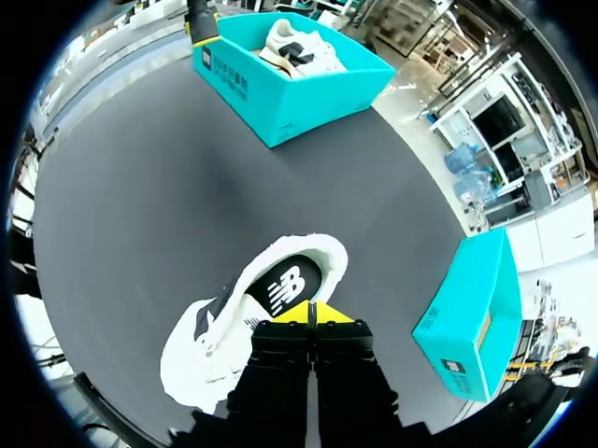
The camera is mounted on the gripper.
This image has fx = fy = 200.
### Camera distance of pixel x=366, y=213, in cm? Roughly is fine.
33 cm.

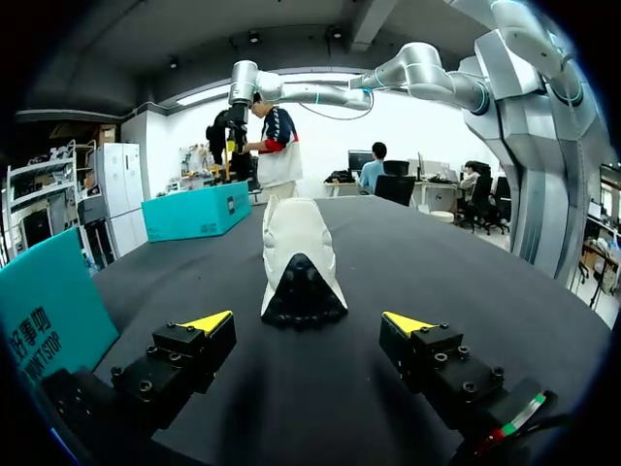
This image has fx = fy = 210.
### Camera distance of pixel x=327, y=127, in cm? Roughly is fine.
297 cm.

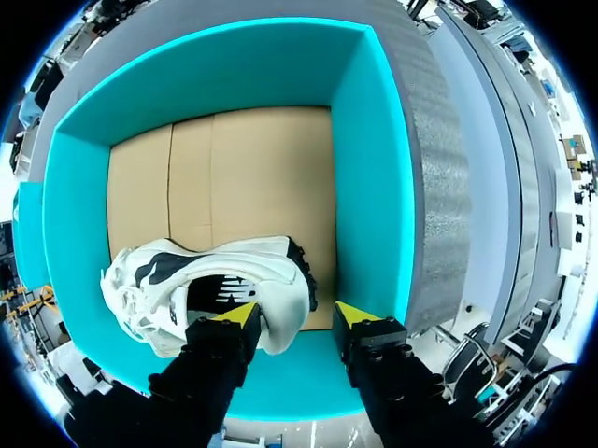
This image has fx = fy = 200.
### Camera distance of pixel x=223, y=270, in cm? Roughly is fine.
13 cm.

